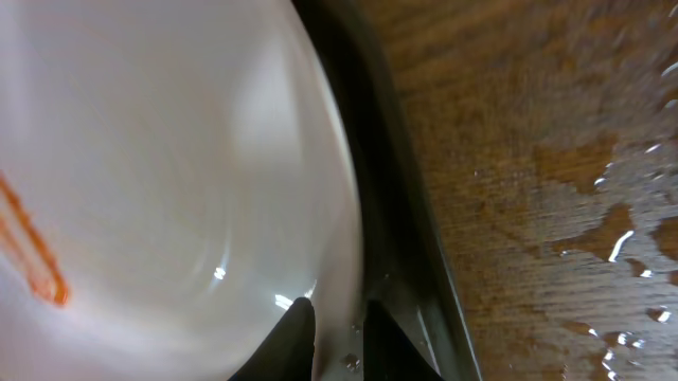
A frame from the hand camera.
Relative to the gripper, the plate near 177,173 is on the left.
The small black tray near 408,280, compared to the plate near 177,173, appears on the right side in the image.
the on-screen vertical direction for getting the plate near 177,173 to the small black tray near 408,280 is down
